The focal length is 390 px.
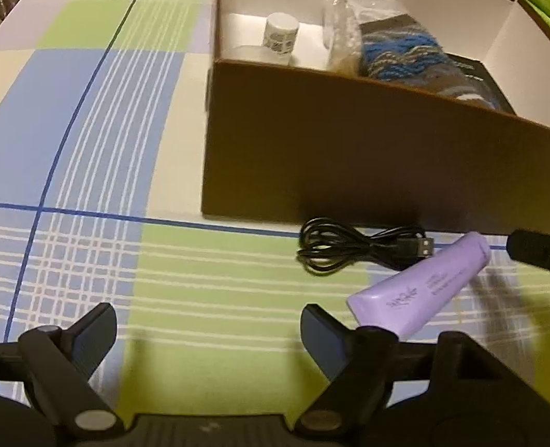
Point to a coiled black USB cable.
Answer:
(360, 244)

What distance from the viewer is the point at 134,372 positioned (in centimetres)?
18.5

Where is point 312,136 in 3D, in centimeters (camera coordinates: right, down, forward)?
(1.8, -4.0, 17.6)

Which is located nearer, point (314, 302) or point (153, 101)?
point (314, 302)

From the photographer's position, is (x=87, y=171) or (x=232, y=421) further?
(x=87, y=171)

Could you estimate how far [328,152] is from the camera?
187 millimetres

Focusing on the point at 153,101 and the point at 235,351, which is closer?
the point at 235,351

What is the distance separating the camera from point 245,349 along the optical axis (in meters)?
0.205

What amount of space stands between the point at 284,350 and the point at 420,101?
147 millimetres

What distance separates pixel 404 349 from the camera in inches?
3.80

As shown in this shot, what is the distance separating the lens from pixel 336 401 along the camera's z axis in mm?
70

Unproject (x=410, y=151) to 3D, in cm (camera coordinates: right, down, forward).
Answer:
(7.1, -3.6, 18.8)

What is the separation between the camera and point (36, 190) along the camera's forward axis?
221 millimetres

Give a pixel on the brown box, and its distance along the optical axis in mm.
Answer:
(376, 161), 195 mm

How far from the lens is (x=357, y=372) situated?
0.082 metres

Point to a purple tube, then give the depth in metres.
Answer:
[420, 291], 0.228 metres

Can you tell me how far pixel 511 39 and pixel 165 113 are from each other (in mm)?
394

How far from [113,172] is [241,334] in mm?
136

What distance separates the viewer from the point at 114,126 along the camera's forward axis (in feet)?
0.847

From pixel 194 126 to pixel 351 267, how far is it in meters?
0.149
